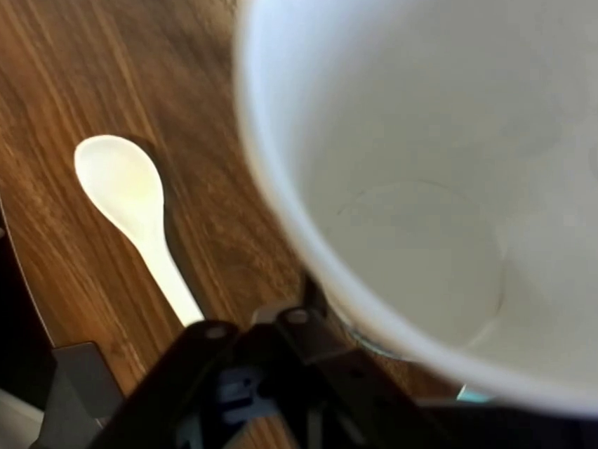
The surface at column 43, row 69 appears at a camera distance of 0.233 meters.
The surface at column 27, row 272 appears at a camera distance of 0.277 meters.
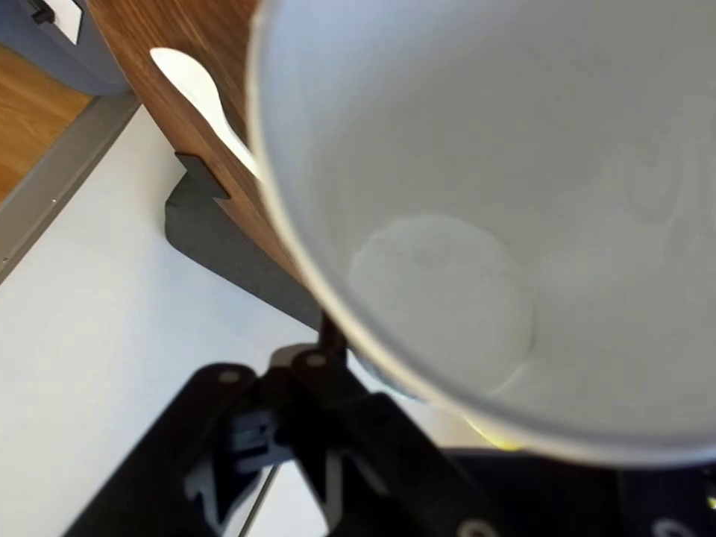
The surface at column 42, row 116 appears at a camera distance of 1.824 meters.
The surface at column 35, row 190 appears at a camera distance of 1.705 meters.
